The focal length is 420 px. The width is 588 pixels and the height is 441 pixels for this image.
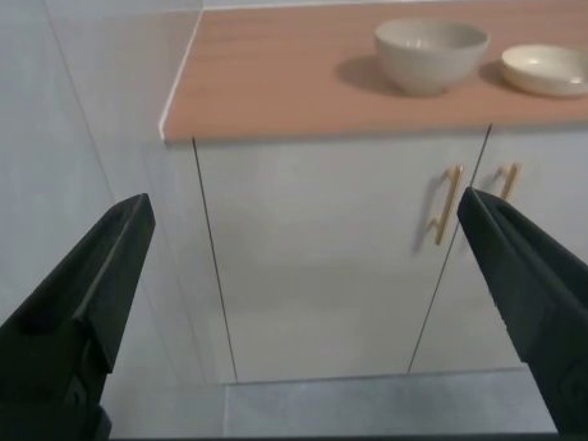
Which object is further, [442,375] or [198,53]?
[442,375]

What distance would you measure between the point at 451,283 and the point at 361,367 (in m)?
0.318

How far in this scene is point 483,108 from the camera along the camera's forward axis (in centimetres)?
53.1

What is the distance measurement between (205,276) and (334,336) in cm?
31.7

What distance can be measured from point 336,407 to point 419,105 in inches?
30.93

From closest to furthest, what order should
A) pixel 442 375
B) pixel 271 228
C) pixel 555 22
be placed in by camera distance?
pixel 271 228, pixel 555 22, pixel 442 375

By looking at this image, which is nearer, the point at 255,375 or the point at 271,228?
the point at 271,228

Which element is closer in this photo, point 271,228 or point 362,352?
point 271,228

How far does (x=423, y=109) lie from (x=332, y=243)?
0.247 meters

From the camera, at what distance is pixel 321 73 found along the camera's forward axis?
0.624m

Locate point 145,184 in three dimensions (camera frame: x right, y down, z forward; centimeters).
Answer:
(-15.3, -3.7, 42.3)

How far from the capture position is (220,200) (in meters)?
0.582

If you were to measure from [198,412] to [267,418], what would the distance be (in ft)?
1.201

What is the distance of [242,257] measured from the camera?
0.670 meters

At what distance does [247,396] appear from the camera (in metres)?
1.041

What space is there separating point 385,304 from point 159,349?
18.15 inches

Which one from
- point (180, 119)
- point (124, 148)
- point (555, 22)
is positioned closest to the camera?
point (124, 148)

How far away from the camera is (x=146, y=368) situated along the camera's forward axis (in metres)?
0.428

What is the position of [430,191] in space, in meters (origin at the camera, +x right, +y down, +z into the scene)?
(0.198, -0.043, 0.618)

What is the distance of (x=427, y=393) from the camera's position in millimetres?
1052

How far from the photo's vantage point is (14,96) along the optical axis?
218 millimetres

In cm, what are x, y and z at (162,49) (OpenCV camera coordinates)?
(-16.2, -21.2, 50.9)

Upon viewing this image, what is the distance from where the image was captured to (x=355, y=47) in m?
0.720
